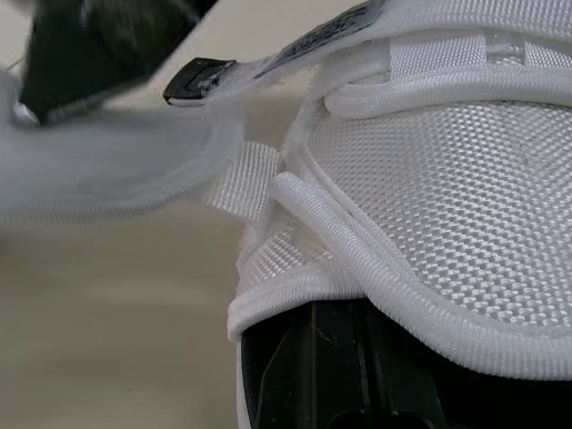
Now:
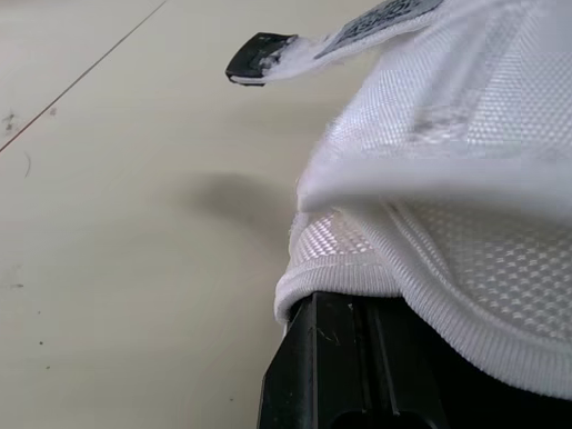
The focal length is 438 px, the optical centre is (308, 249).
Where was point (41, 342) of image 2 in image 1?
out of view
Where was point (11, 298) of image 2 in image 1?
out of view
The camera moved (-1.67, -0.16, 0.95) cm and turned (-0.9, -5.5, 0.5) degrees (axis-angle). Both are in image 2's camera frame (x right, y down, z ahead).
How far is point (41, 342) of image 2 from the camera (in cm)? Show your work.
Match in image 1: out of view, so can't triangulate
Estimated depth ≈ 12.9 cm
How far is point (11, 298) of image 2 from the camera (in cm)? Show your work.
Match in image 1: out of view, so can't triangulate
Estimated depth ≈ 14.2 cm
